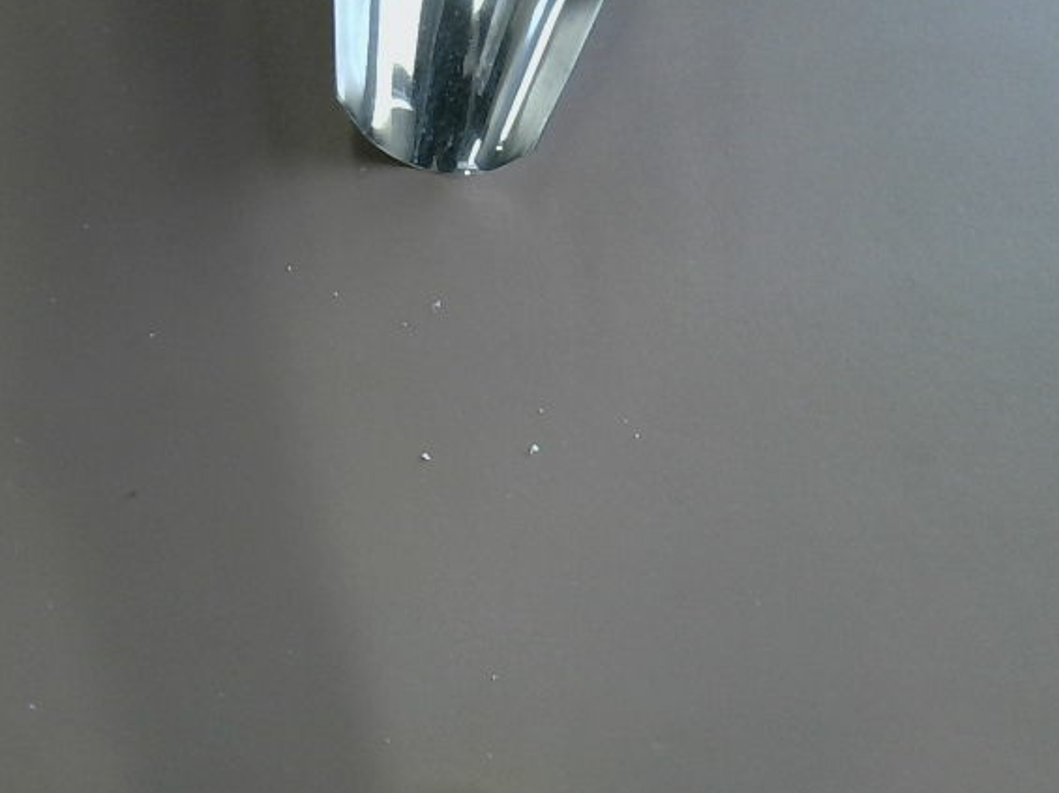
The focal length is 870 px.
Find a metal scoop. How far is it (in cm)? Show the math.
Location: (467, 14)
Edge pixels: (336, 44), (583, 44)
Apparent size = 583 - 336 = 247 px
Real size ≈ 7.9 cm
Depth = focal length * real size / apparent size = 870 * 7.9 / 247 = 27.8 cm
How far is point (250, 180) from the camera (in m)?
0.306
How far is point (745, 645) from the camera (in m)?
0.329
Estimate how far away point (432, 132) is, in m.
0.294
